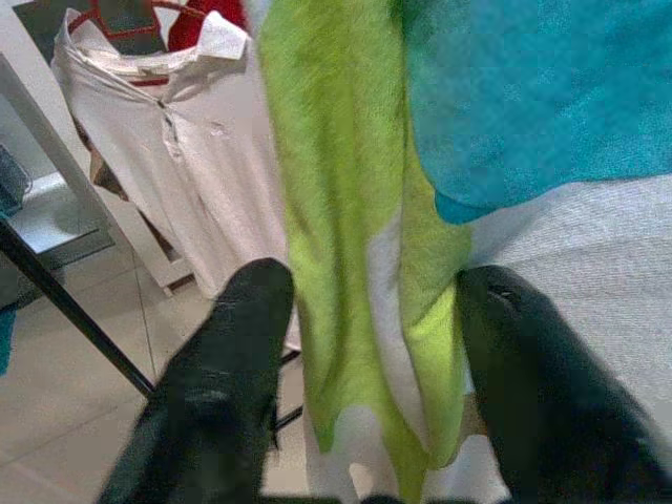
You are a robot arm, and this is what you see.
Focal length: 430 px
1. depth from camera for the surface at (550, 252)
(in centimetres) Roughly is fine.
~9 cm.
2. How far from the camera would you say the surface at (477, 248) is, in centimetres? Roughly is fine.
~9 cm.
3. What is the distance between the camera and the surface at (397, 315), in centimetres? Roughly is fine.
~10 cm.
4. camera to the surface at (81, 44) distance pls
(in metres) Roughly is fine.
~0.52 m.
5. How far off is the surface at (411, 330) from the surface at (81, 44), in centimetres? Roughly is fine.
~61 cm.
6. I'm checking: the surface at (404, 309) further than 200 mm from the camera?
No.
